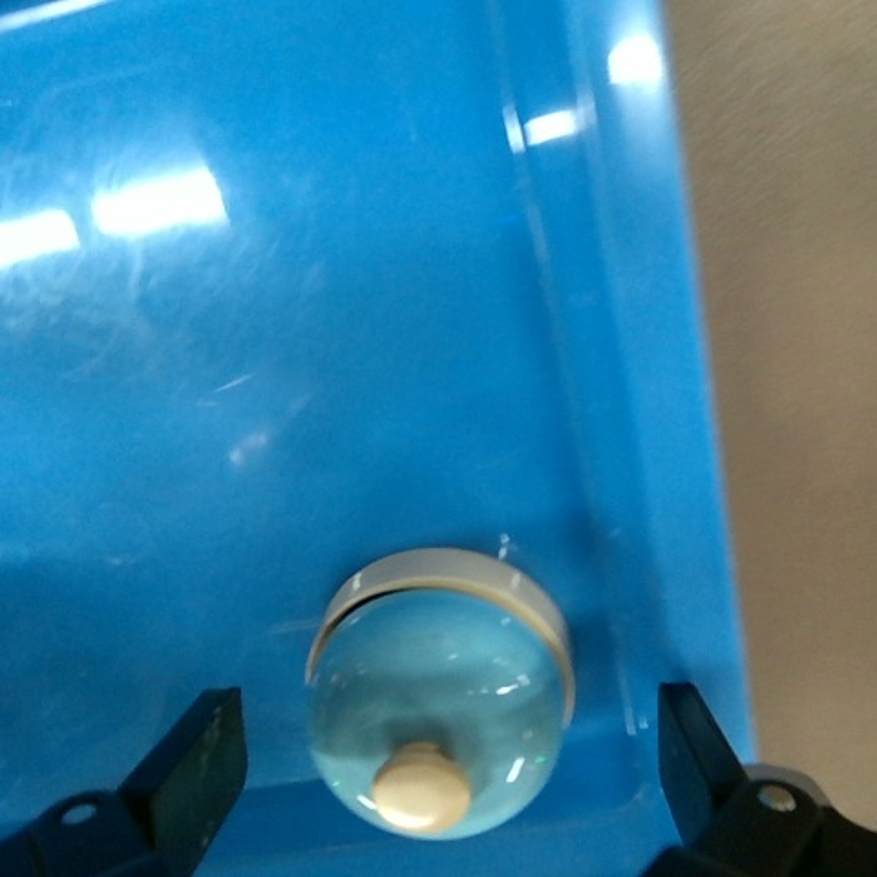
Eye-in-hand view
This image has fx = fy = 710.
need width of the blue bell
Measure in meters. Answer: around 0.059 metres
